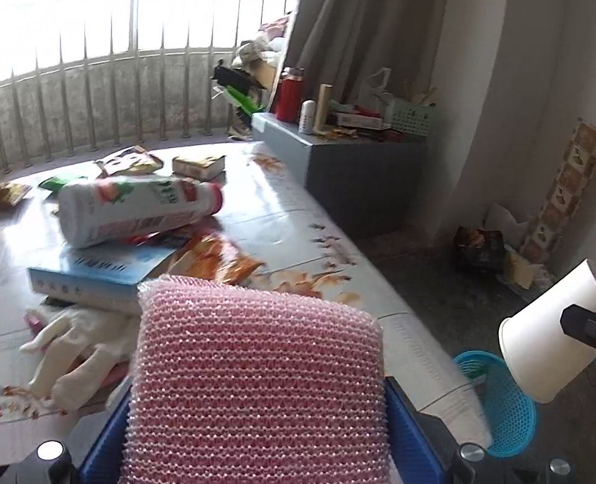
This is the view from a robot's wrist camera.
Input: I need to know if pixel x=41, y=401 is closer than 13 cm to the camera. Answer yes or no.
Output: No.
Input: Say whether pixel x=390, y=304 sits closer to the lens than pixel x=228, y=120 does. Answer yes or no.
Output: Yes.
Input: Report the point-to-point distance between pixel x=277, y=348 and pixel x=228, y=120.
Output: Around 220.3 cm.
Input: How far into the scene is pixel x=372, y=235, counting from the camera?
Output: Around 129.6 cm.
Input: Distance from pixel x=41, y=401 to pixel x=390, y=304?
Output: Around 32.2 cm.
Input: More than 10 cm between the camera and pixel x=119, y=181? Answer yes or no.
Output: Yes.
Input: What is the depth value of pixel x=277, y=348?
Output: Around 9.1 cm.
